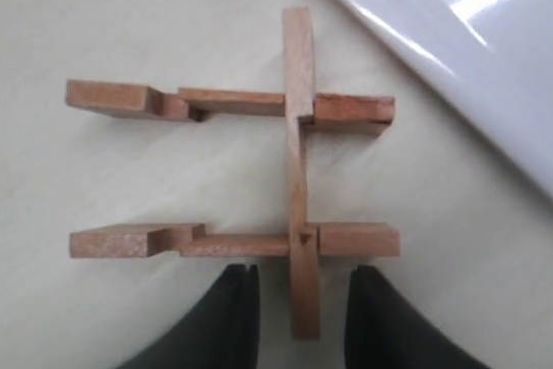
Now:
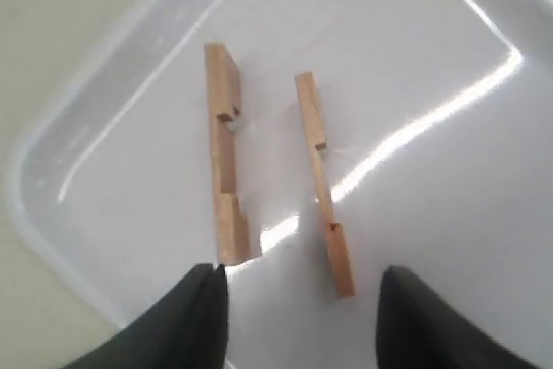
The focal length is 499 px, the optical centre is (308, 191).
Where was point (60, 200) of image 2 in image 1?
out of view
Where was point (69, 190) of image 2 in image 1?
out of view
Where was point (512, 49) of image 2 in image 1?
out of view
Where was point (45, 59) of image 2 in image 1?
out of view
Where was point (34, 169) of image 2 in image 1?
out of view
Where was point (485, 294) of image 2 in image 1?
out of view
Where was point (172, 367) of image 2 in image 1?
on the gripper
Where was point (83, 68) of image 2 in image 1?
out of view
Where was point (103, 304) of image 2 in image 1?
out of view
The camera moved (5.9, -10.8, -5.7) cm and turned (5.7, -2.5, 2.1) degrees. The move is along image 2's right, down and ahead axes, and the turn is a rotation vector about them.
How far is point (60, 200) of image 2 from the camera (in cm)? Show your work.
Same point in image 1: out of view, so can't triangulate
Estimated depth ≈ 20.4 cm
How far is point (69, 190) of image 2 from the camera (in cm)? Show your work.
Same point in image 1: out of view, so can't triangulate
Estimated depth ≈ 20.4 cm
